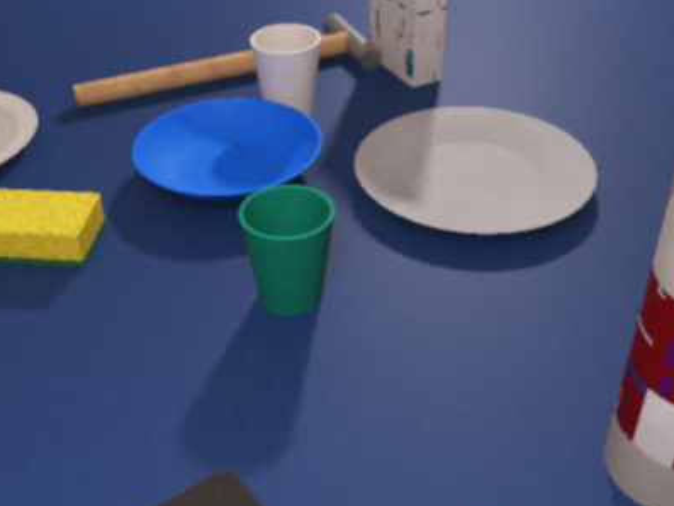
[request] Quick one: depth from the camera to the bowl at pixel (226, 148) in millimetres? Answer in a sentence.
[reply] From where the picture was taken, the bowl at pixel (226, 148) is about 851 mm away.
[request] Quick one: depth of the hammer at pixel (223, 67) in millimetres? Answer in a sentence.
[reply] From where the picture was taken, the hammer at pixel (223, 67) is about 962 mm away.
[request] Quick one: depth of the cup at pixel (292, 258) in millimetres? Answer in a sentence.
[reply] From where the picture was taken, the cup at pixel (292, 258) is about 620 mm away.
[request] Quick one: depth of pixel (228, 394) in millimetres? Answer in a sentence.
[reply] From where the picture was taken, pixel (228, 394) is about 599 mm away.
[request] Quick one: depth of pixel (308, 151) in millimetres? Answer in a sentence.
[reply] From where the picture was taken, pixel (308, 151) is about 814 mm away.
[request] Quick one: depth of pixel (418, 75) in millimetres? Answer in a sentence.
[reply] From where the picture was taken, pixel (418, 75) is about 950 mm away.
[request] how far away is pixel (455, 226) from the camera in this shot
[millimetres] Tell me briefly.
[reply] Along the camera's viewing axis, pixel (455, 226) is 723 mm out.
